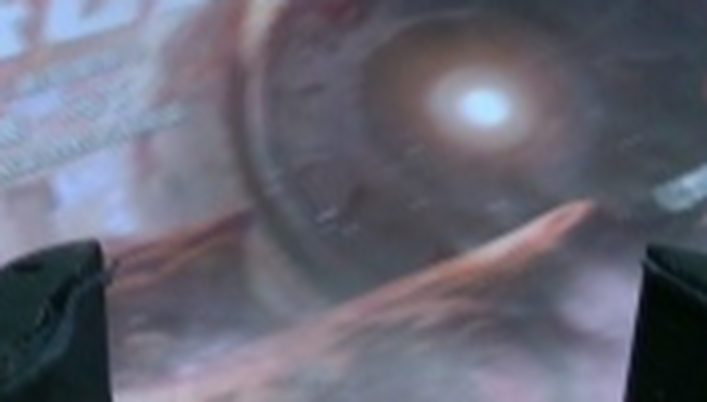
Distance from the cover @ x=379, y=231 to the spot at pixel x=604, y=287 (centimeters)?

About 4.1 centimetres

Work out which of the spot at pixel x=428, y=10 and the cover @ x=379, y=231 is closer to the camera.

The cover @ x=379, y=231

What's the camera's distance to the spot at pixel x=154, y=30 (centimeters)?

About 17.8 centimetres

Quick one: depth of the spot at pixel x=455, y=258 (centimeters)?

About 15.5 centimetres

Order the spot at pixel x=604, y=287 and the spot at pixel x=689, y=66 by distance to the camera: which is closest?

The spot at pixel x=604, y=287

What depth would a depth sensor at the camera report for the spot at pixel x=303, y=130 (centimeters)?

About 16.8 centimetres

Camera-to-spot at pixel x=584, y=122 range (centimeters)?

About 17.7 centimetres

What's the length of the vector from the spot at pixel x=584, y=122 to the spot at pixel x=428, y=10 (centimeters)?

About 4.1 centimetres

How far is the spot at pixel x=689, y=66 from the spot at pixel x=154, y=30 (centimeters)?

About 11.0 centimetres

